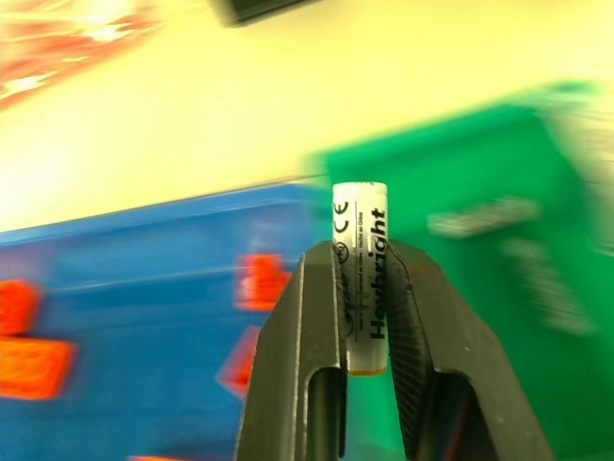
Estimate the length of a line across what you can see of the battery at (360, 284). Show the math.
Actual size ≈ 4.6 cm
Edges: (360, 182), (360, 375)
Size in the image = 375 − 182 = 193 px
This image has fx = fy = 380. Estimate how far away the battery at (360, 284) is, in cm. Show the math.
Distance = focal length × actual size ÷ size in the image = 380 × 4.6 ÷ 193 = 9.1 cm
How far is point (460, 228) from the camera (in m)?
0.201
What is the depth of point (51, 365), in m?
0.224
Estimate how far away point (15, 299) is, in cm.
24.4
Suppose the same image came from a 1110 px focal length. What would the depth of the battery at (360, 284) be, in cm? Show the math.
Distance = focal length × actual size ÷ size in the image = 1110 × 4.6 ÷ 193 = 26.5 cm
